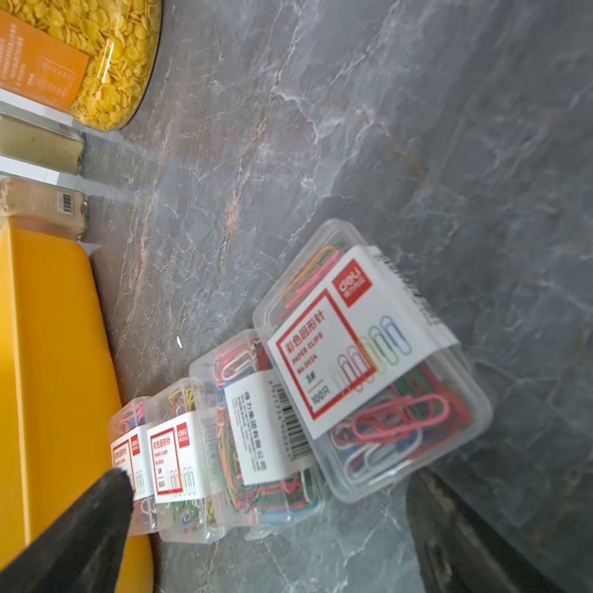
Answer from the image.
In this image, how far are the gripper's fingertips from the box at pixel [35, 359]? Use inches. -> 8.5
